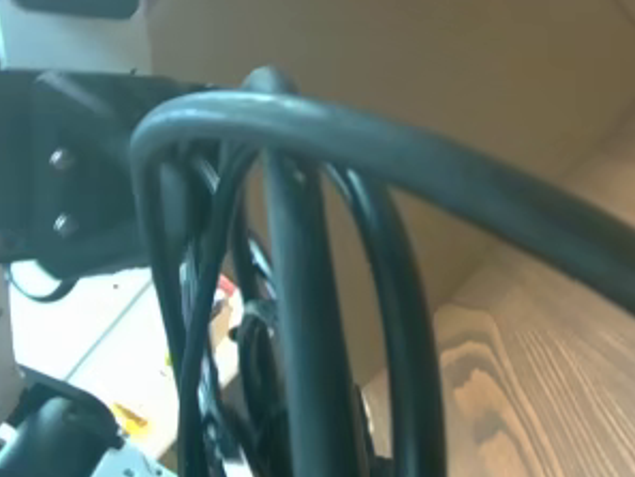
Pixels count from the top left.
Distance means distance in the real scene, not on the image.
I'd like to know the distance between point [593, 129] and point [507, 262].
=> About 24.0 cm.
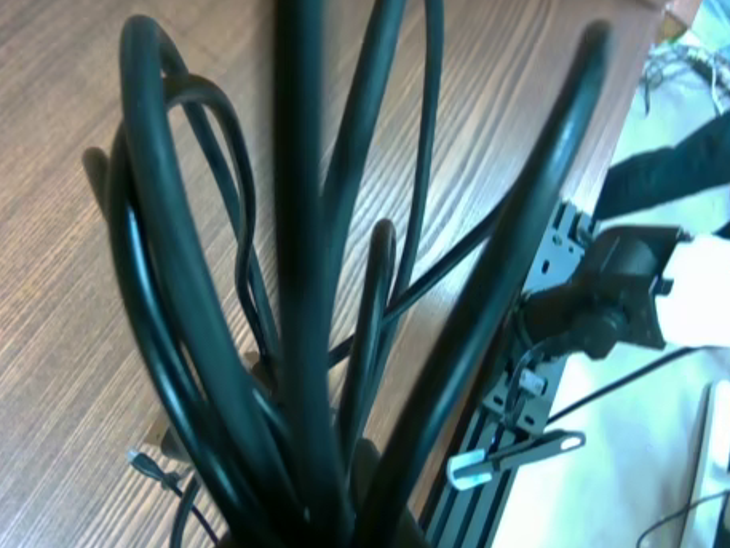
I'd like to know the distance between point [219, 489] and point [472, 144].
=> About 53.5 cm.
